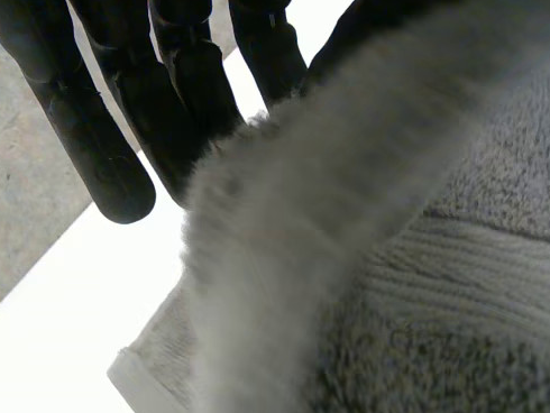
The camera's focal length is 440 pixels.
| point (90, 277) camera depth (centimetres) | 42.1 |
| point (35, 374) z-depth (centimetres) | 33.5 |
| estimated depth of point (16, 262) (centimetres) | 54.9 |
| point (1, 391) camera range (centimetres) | 35.0 |
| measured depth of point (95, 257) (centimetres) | 44.8 |
